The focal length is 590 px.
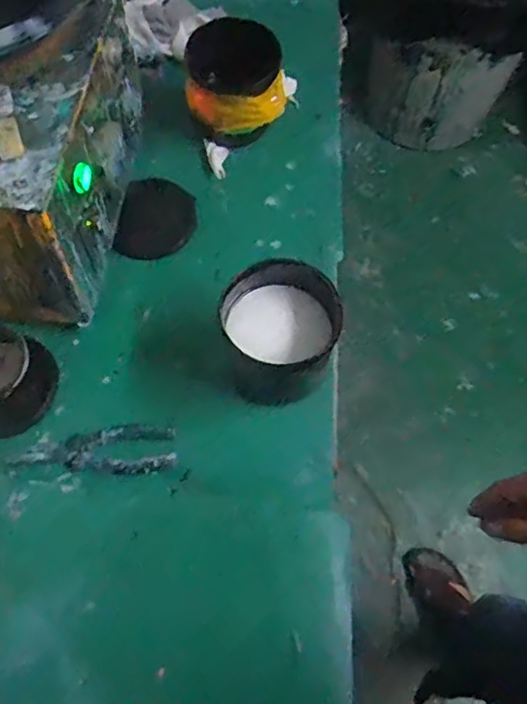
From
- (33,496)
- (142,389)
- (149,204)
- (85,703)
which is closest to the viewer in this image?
(85,703)

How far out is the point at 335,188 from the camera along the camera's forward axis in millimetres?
803

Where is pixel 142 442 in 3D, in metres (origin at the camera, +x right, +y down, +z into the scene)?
(-0.132, 0.097, 0.641)

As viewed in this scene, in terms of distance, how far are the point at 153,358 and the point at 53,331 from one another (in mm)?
125

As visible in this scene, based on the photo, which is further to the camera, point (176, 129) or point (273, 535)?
point (176, 129)

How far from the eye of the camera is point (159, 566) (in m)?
0.591

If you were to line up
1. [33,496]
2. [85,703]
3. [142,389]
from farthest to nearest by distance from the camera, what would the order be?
1. [142,389]
2. [33,496]
3. [85,703]

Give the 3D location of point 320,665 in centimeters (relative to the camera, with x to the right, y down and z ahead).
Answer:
(5.2, 28.6, 56.3)

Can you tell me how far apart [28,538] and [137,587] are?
0.393ft

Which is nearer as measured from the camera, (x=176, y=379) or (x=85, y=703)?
(x=85, y=703)

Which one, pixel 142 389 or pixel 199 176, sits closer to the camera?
pixel 142 389

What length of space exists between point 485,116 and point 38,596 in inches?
57.25

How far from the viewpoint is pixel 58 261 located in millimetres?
582

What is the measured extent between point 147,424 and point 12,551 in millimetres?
182

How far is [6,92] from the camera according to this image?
1.799 feet

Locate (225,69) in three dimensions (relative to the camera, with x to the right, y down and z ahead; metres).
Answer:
(-0.050, -0.371, 0.758)

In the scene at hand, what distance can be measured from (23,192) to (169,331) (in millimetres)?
249

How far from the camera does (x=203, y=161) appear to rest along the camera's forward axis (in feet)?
2.700

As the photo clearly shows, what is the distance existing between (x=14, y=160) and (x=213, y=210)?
32.1 cm

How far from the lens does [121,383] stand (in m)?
0.685

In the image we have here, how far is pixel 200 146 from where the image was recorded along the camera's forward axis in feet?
2.716

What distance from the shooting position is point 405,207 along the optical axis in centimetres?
168.9

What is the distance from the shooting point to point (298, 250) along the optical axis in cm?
77.1
